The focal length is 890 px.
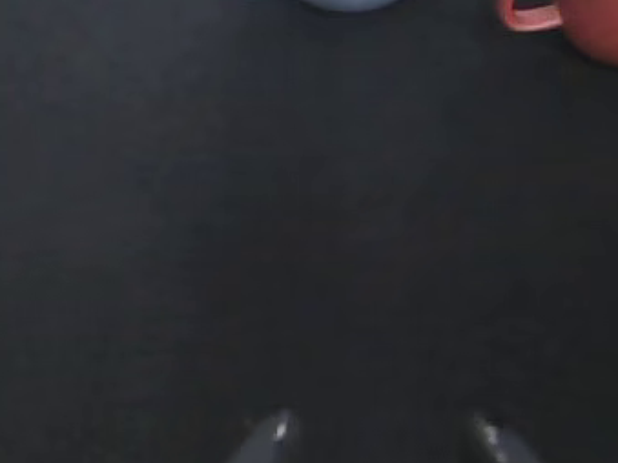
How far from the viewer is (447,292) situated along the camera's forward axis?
35.6cm

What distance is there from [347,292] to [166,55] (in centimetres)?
18.9

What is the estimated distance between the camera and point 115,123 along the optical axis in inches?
17.43

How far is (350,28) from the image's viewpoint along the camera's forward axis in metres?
0.48

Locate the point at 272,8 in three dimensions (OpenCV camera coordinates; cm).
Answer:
(-2.0, -12.4, 50.3)

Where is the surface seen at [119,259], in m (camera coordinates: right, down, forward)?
(-0.079, 0.012, 0.381)

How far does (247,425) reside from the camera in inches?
12.61

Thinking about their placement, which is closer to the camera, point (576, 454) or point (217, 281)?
point (576, 454)

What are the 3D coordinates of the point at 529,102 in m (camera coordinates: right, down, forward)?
(0.108, -0.063, 0.433)

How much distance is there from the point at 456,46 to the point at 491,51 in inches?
0.73

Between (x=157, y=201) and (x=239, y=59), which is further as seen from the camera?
(x=239, y=59)

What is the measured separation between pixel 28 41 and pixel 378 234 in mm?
236

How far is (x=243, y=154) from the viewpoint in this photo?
1.382 ft

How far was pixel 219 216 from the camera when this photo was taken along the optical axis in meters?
0.40

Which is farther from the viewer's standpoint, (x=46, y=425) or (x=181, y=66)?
(x=181, y=66)

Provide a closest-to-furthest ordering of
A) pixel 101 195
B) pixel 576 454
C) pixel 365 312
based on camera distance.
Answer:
pixel 576 454 < pixel 365 312 < pixel 101 195

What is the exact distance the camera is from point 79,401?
0.34 metres

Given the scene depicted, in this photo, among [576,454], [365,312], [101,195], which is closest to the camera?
[576,454]

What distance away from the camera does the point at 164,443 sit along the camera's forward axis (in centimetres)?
32.0

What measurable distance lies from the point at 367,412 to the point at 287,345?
0.04 metres

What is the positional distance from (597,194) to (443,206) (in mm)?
67

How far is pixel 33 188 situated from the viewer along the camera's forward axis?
0.41 m
